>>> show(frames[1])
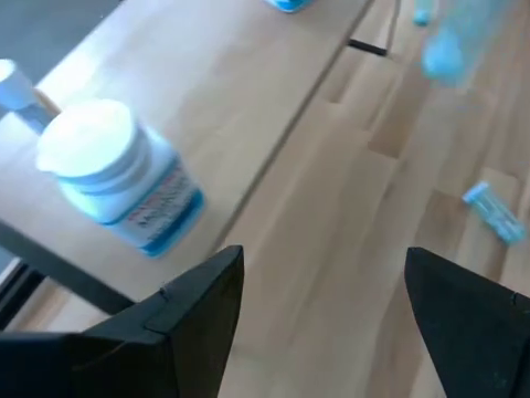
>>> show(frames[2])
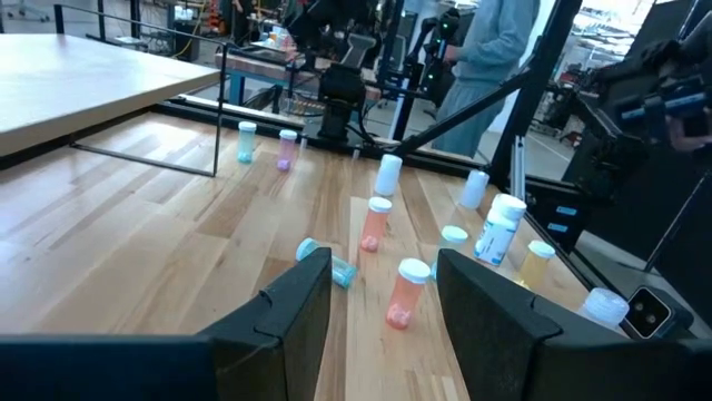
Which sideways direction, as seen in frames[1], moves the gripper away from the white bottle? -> right
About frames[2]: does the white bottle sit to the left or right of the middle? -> right
